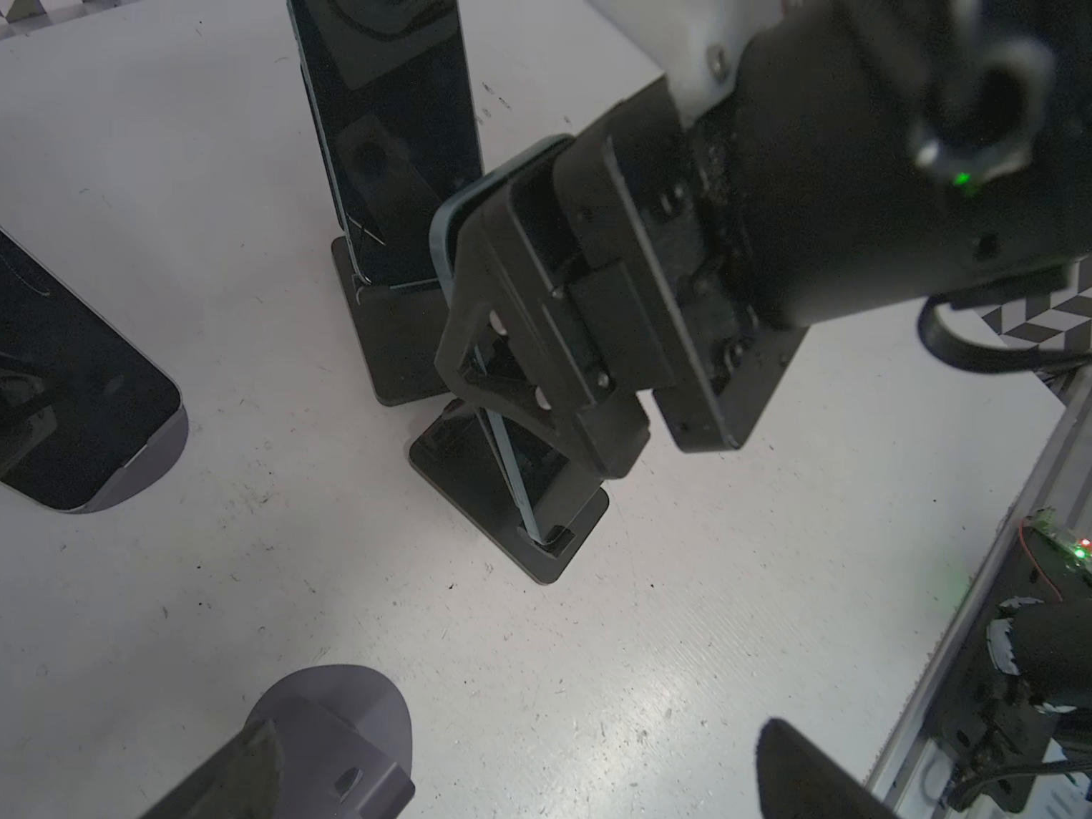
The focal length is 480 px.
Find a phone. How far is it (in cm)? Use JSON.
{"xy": [382, 51], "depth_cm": 21.5}
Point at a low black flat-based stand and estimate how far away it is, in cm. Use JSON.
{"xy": [396, 368], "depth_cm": 30.2}
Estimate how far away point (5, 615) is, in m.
0.230
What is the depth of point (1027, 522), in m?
0.374
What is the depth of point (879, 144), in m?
0.071
